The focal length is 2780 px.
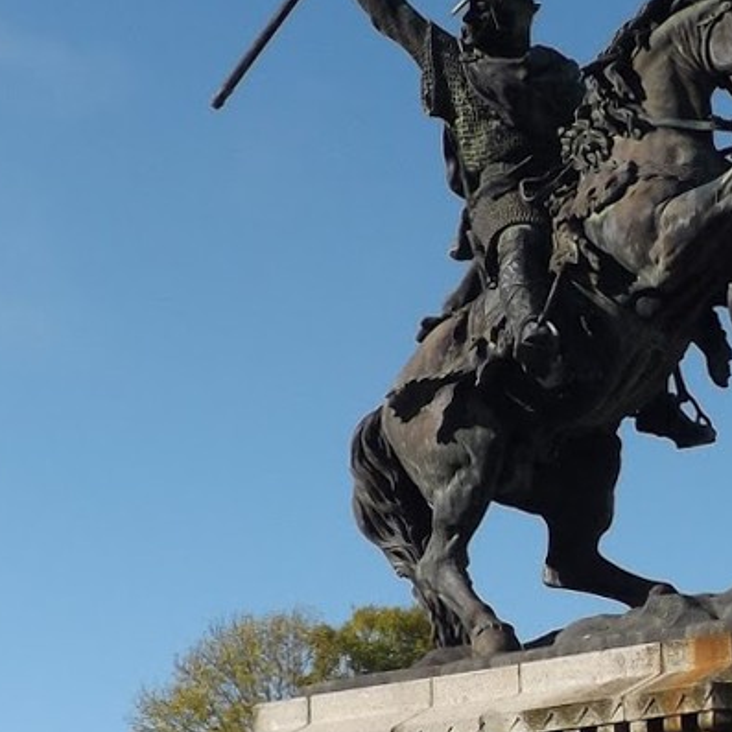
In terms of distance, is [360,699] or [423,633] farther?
[423,633]

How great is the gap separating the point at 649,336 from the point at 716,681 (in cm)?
198

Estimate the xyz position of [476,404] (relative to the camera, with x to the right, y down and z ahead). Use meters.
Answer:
(0.45, 0.16, 11.37)

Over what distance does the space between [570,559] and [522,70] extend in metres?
2.08

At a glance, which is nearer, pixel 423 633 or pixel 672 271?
pixel 672 271

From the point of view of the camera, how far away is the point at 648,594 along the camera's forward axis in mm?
11187

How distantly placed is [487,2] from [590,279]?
1.49 m

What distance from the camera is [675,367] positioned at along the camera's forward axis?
11.5 m

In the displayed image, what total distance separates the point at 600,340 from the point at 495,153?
1.12m

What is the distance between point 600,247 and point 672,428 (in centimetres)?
102

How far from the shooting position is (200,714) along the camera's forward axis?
63.9 metres

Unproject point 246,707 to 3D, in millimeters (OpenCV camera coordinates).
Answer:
(-2669, 7604, 62145)

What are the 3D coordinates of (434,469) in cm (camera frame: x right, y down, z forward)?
(28, 42, 1145)

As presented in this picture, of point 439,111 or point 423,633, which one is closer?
point 439,111

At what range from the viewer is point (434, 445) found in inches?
450

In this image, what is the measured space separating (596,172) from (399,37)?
1.36 m

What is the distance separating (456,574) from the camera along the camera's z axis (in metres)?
11.3

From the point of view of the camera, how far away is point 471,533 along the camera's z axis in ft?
37.3

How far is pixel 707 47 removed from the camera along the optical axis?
10992 millimetres

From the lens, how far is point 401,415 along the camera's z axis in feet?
38.3

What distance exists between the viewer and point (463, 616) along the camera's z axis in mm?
11150
